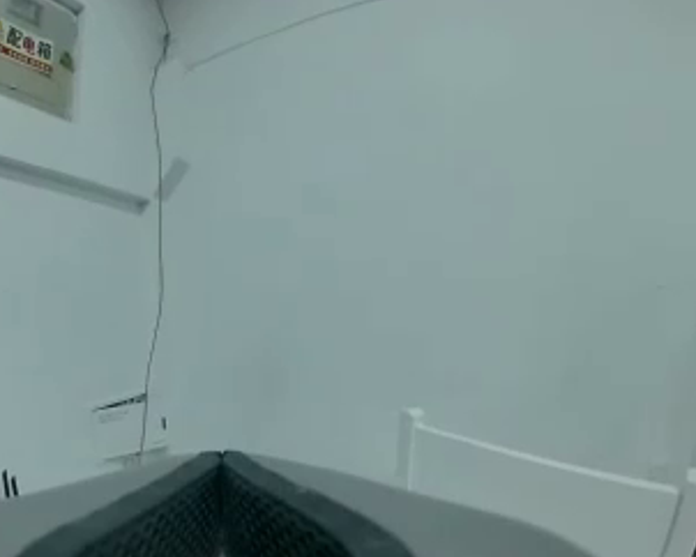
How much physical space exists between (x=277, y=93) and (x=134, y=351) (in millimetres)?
1094

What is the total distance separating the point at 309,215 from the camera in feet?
3.78

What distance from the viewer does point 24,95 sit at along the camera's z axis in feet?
2.14

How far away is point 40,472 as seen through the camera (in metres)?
0.64

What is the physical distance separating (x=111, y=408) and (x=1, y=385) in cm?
39.4

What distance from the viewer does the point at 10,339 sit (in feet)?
2.02

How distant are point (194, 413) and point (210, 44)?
1528 mm

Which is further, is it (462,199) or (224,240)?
(224,240)

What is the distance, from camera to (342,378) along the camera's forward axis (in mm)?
1117

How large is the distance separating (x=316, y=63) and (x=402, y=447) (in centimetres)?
122.5

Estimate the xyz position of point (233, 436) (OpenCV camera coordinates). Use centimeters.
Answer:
(-39.1, 58.8, 116.3)

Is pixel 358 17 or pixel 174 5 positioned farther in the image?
pixel 174 5

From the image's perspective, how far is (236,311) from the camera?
1181 millimetres

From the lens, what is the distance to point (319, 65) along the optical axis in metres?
1.16

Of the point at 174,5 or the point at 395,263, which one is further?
the point at 174,5

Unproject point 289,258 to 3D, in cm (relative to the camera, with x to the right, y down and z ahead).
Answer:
(-19.2, -6.6, 115.8)

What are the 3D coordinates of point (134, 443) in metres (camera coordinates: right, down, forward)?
(-0.695, 0.581, 0.962)

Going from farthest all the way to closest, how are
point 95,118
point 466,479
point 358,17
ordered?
point 358,17 → point 95,118 → point 466,479

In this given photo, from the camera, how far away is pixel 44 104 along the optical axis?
72.6 centimetres

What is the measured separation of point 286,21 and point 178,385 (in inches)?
58.95

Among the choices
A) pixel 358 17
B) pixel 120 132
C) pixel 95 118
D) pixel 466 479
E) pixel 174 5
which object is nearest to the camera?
pixel 466 479

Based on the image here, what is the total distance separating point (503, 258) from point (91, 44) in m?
1.54

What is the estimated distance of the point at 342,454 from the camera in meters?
1.11
